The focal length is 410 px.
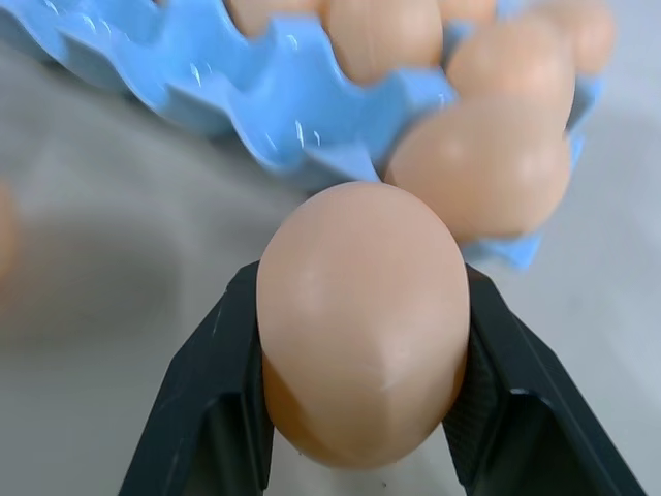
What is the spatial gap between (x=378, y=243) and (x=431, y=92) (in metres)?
0.073

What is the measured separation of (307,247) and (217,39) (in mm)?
114

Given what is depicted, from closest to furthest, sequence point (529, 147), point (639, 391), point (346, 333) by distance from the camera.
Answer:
point (346, 333)
point (529, 147)
point (639, 391)

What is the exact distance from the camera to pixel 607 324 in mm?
125

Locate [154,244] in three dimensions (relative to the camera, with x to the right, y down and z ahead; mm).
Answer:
(-54, 0, 127)

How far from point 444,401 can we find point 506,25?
11.5 cm

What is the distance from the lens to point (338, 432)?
0.061 metres

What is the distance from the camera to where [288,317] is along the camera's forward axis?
6.2cm

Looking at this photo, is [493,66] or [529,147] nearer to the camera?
[529,147]

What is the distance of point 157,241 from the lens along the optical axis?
0.128 m

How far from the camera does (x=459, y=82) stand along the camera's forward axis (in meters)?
0.126

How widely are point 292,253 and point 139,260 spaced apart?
7.6 centimetres

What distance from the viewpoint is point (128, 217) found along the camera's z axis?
13.3 centimetres

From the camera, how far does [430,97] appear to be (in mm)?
116

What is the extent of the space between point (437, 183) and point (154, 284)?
8.4 cm

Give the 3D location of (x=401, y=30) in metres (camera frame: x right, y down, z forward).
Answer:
(0.025, -0.071, 0.133)

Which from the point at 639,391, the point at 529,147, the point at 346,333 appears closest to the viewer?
the point at 346,333

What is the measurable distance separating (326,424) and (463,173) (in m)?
0.057

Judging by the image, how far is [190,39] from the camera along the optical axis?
14.7 centimetres

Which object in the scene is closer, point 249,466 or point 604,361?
point 249,466

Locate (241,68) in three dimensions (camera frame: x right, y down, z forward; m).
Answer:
(-0.030, -0.063, 0.144)

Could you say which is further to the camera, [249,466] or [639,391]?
[639,391]

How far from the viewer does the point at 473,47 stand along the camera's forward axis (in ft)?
0.408
